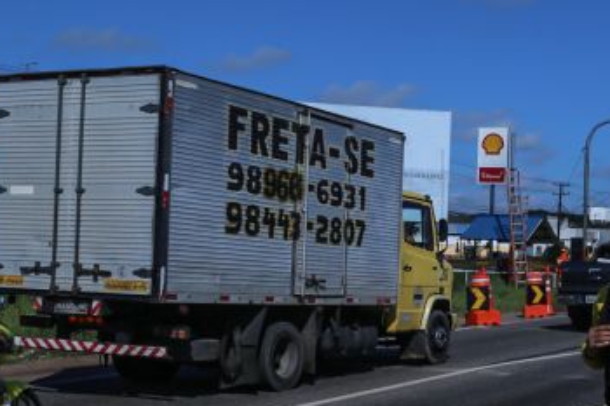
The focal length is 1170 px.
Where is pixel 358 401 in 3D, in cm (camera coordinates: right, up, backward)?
(58, -220, -1280)

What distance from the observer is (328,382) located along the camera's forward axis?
48.2 feet

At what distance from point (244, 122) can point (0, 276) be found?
314 centimetres

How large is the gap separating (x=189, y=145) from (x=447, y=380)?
16.4 feet

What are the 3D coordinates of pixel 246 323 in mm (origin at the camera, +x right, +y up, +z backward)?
(-658, -1368, -13324)

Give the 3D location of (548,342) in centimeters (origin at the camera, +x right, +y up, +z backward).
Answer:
(455, -260, -2145)

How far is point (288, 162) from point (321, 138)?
2.53ft

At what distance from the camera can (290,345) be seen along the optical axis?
13876 mm

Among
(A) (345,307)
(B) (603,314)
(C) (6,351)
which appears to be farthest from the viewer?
(A) (345,307)

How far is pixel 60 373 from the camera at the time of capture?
586 inches

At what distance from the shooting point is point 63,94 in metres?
12.8

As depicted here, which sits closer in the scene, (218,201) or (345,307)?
(218,201)

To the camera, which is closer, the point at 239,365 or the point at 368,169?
the point at 239,365

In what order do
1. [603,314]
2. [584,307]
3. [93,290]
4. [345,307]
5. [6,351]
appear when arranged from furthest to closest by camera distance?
[584,307] > [345,307] > [93,290] > [6,351] > [603,314]

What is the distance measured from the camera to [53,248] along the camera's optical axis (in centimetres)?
1276

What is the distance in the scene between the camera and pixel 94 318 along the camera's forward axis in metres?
12.6

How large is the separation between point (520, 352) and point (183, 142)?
912 cm

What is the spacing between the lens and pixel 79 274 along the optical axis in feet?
41.2

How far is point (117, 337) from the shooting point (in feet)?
41.6

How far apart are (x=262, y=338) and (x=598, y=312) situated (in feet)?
29.3

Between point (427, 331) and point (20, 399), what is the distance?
9.03 metres

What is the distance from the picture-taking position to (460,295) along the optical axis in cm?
3623

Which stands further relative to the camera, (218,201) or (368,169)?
(368,169)
